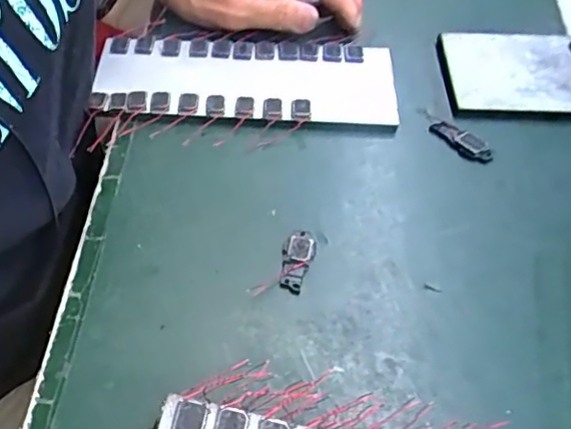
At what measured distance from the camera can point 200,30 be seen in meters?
0.464

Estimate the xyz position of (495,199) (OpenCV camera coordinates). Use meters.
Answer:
(0.113, -0.005, 0.391)

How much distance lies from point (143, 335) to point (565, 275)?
22.0cm

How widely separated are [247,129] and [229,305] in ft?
0.439

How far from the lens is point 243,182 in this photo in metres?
0.389

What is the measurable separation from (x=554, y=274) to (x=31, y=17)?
0.287 m

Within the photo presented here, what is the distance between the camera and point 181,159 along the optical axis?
1.298 ft

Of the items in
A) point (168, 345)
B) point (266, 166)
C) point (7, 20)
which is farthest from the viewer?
point (266, 166)

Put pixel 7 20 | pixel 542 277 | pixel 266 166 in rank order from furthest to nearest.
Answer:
pixel 266 166, pixel 542 277, pixel 7 20

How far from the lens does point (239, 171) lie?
39.4 centimetres

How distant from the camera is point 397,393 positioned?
0.991ft

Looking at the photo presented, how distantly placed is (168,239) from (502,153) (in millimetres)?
202

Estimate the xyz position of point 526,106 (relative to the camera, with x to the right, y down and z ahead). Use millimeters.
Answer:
(142, -63, 441)

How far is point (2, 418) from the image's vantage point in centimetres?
39.0

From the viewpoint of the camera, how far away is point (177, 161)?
39.3 centimetres

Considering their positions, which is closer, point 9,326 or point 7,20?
point 7,20

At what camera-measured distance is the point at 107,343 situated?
0.977ft

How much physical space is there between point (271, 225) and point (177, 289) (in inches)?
2.84

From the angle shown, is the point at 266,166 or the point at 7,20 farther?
the point at 266,166

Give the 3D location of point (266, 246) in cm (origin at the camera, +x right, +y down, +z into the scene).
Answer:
(-1.3, 1.9, 35.1)

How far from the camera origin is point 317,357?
31.0 cm

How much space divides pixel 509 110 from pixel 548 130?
25 mm
